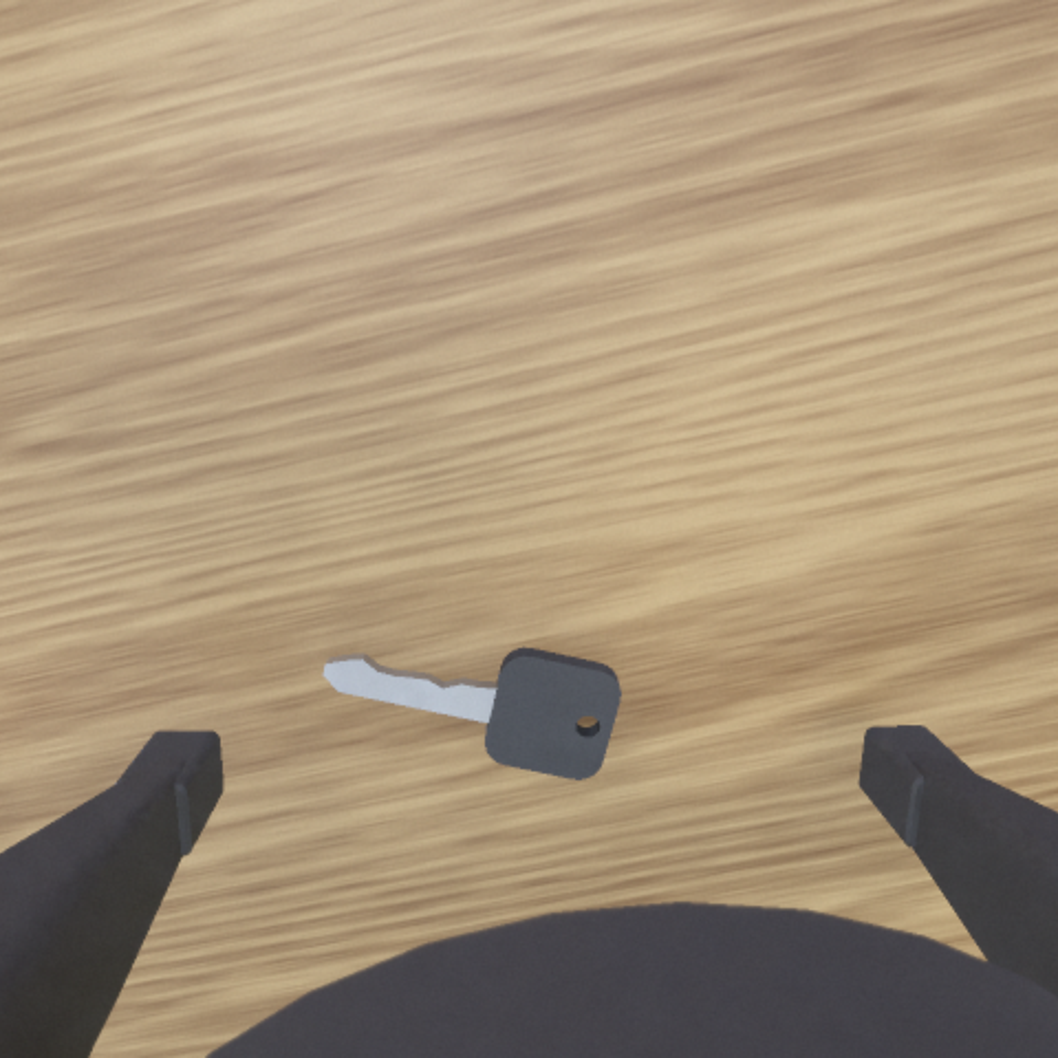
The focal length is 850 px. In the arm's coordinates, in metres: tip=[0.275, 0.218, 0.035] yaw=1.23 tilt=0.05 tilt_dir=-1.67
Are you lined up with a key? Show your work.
Key: pixel (510, 706)
Spot straight below the gripper: (543, 720)
Gap right in the image ≈ -0.005 m
Gap up in the image ≈ 0.002 m
Image right, in the arm's axes = (cos(yaw), sin(yaw)) = (cos(1.23), sin(1.23)) = (0.334, 0.942)
Image up, in the arm's axes = (-sin(yaw), cos(yaw)) = (-0.942, 0.334)
Move = gap right * image right + gap up * image up = -0.005 * (0.334, 0.942) + 0.002 * (-0.942, 0.334) = (-0.004, -0.004) m
Goal = tip + move = (0.275, 0.218) + (-0.004, -0.004) = (0.271, 0.214) m
Distance to move = sqrt((-0.004)^2 + (-0.004)^2) = 0.006 m
Lined up (within 0.02 m)? 0.006 < 0.02, so yes
